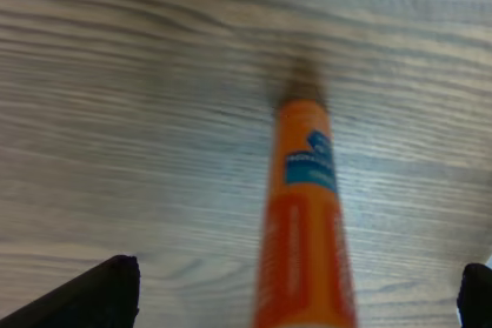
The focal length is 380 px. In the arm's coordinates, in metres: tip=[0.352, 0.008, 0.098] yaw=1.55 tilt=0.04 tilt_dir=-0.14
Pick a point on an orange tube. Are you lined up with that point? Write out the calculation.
Orange tube: pixel (305, 318)
Spot straight below the gripper: (294, 277)
Error right in the image ≈ 0.002 m
Error up in the image ≈ 0.001 m
Image right, in the arm's axes = (cos(yaw), sin(yaw)) = (cos(1.55), sin(1.55)) = (0.021, 1.000)
Image up, in the arm's axes = (-sin(yaw), cos(yaw)) = (-1.000, 0.021)
Move = error right × image right + error up × image up = 0.002 × (0.021, 1.000) + 0.001 × (-1.000, 0.021) = (-0.001, 0.002) m
New position = tip + move = (0.352, 0.008) + (-0.001, 0.002) = (0.351, 0.010) m
Length of the move = √((-0.001)² + 0.002²) = 0.002 m
Lined up (within 0.02 m)? 0.002 < 0.02, so yes
